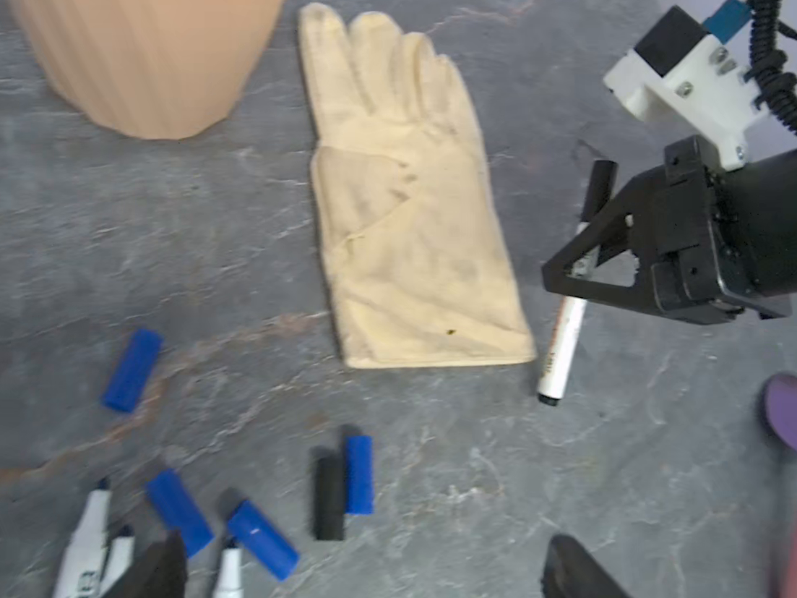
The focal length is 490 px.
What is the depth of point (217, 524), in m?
0.216
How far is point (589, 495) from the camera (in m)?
0.295
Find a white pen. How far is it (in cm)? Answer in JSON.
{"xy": [80, 566], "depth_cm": 18.3}
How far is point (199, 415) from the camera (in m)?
0.229
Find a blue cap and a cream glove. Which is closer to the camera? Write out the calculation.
Blue cap: at (249, 524), depth ≈ 21.0 cm
Cream glove: at (418, 268), depth ≈ 30.0 cm
Compare the depths: 21.0 < 30.0
Closer to the camera: blue cap
